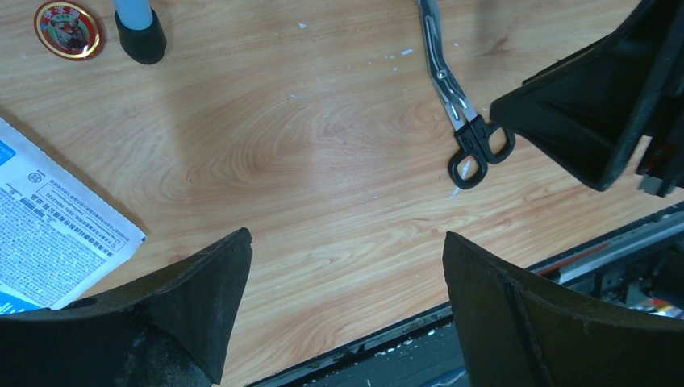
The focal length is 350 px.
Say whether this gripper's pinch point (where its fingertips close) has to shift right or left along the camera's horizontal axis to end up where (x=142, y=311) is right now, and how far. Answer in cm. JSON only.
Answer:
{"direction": "left", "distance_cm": 4.0}

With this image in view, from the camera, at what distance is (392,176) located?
25.3 centimetres

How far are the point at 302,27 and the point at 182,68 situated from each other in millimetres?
71

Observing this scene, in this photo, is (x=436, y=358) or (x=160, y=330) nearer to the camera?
(x=160, y=330)

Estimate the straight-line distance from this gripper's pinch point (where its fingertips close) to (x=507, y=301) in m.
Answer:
0.07

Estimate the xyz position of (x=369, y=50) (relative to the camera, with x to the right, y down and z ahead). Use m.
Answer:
(0.013, -0.092, 0.219)

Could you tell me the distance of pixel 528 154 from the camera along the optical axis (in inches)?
11.48

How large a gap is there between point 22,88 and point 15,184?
47mm

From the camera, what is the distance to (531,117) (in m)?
0.19

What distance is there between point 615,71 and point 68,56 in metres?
0.25

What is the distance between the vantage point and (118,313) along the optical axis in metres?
0.06

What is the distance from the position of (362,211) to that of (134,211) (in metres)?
0.14

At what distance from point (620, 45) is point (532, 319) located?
0.12 meters

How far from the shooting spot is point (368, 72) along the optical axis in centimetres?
22.4

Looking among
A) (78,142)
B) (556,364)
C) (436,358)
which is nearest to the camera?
(556,364)

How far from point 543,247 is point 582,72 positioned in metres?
0.22

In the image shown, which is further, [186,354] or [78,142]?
[78,142]

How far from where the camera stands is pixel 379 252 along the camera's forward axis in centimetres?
27.0

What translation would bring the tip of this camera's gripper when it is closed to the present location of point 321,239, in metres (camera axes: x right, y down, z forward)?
(-0.018, 0.013, 0.099)

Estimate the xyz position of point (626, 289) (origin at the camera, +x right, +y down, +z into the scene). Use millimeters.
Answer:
(320, 106, 396)

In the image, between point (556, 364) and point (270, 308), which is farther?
point (270, 308)

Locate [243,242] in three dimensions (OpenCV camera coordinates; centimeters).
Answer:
(-4.2, 1.8, 13.8)

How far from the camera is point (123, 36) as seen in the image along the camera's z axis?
15.7cm

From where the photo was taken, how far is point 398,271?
28.2 centimetres

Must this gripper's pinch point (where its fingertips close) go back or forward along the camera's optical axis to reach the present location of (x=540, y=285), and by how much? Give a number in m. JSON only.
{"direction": "back", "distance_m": 0.060}

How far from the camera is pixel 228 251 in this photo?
120 mm

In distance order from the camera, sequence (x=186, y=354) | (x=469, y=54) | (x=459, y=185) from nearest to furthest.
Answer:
(x=186, y=354) < (x=469, y=54) < (x=459, y=185)
